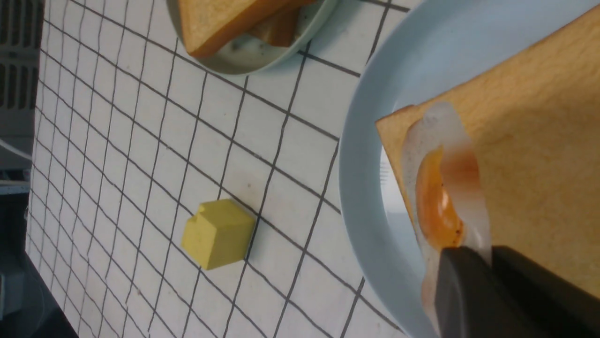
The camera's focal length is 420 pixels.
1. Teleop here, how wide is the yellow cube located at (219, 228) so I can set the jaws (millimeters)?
50 mm
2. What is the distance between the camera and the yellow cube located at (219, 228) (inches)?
11.8 in
